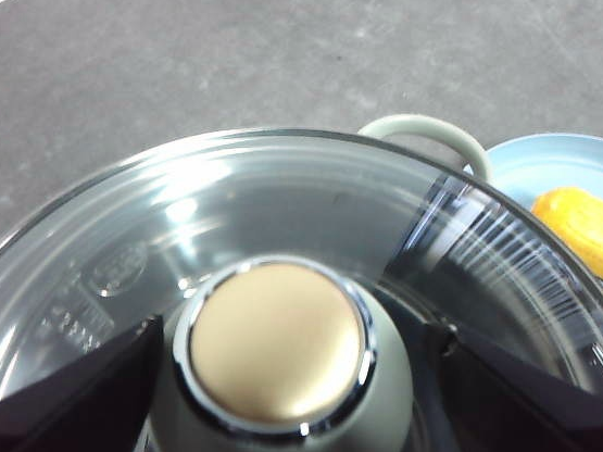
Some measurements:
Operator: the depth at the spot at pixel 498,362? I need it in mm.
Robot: approximately 101 millimeters
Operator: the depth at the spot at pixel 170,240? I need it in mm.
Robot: approximately 211 millimeters
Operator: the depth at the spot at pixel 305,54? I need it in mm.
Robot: approximately 446 millimeters
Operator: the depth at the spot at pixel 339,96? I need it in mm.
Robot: approximately 420 millimeters
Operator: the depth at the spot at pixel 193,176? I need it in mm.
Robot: approximately 211 millimeters
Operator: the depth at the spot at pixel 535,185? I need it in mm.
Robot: approximately 366 millimeters
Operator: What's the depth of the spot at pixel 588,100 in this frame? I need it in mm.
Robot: approximately 415 millimeters
